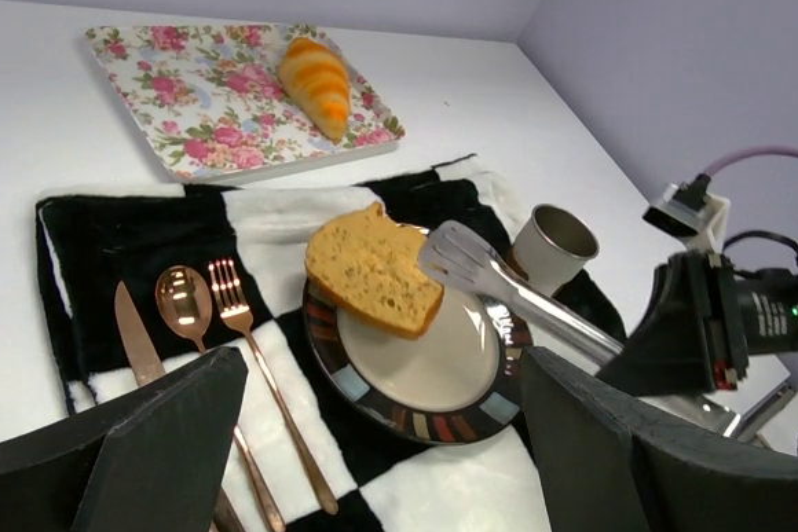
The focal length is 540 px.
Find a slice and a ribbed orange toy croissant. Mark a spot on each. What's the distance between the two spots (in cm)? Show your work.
Slice: pixel (361, 257), depth ~ 44.8 cm
Ribbed orange toy croissant: pixel (311, 74), depth ~ 58.7 cm
Offset across the image ~ 22.1 cm
Depth offset = 58.7 - 44.8 = 13.9 cm
Straight-line distance = sqrt(offset across the image**2 + depth offset**2) = sqrt(22.1**2 + 13.9**2) = 26.1 cm
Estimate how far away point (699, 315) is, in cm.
36.5
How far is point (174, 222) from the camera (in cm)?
44.0
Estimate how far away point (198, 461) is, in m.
0.115
